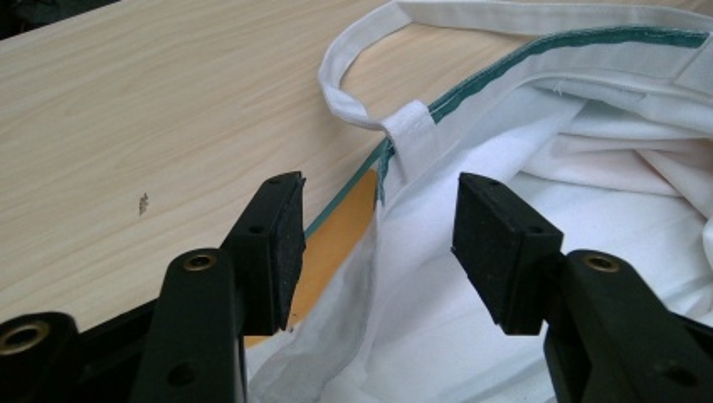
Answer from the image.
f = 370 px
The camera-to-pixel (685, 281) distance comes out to 21.2 cm.
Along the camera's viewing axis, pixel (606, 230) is 22.8 cm out.
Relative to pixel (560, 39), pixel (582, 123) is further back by 4.3 cm.
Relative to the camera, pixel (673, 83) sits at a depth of 19.3 cm.
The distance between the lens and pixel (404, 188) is 16.9 cm.
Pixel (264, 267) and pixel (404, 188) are 10.0 cm apart.
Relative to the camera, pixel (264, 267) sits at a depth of 8.0 cm.
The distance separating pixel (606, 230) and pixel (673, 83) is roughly 9.0 cm.
